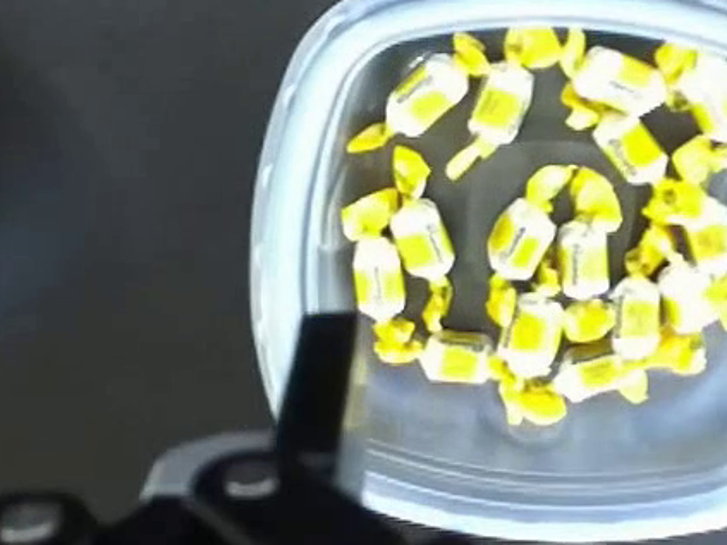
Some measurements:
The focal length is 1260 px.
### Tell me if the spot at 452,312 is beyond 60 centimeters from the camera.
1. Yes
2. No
2

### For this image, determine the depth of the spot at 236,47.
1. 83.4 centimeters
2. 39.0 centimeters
2

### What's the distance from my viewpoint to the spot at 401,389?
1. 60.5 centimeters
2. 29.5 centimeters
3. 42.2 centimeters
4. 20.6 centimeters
3

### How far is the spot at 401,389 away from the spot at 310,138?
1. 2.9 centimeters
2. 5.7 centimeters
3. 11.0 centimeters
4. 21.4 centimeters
3

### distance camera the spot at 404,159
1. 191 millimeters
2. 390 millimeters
2

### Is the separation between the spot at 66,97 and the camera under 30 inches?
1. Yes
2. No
1

